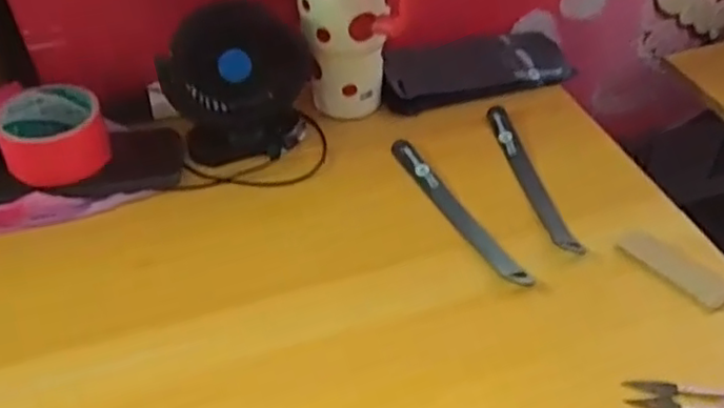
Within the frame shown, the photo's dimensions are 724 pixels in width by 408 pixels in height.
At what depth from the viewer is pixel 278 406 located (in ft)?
1.720

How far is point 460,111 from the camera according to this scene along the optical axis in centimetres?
67.4

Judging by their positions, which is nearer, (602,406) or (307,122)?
(602,406)

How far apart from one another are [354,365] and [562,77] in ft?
1.258

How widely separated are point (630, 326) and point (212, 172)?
1.232 feet

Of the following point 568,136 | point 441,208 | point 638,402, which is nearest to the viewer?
point 638,402

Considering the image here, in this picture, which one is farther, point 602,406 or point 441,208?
point 441,208

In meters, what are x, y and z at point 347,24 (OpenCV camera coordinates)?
(-0.013, -0.159, 0.594)

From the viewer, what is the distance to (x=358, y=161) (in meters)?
0.625

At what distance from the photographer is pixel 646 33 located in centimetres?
83.1

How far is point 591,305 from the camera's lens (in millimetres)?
496

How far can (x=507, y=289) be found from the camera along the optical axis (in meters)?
0.515

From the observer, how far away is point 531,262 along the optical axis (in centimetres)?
52.9

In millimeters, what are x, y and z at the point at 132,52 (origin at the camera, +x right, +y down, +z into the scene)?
(-227, -150, 661)

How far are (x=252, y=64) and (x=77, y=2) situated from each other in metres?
0.178

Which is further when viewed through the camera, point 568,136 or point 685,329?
point 568,136

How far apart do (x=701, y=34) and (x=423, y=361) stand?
60.6cm

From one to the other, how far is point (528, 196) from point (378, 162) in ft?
0.456

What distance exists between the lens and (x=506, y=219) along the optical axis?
0.572 metres

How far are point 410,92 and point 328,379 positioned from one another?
0.301 meters

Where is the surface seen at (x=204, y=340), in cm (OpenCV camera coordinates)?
(-12.6, 10.9, 53.5)

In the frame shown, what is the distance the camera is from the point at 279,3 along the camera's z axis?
24.38 inches

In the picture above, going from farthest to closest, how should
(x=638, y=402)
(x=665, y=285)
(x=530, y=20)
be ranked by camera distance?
(x=530, y=20) > (x=665, y=285) > (x=638, y=402)
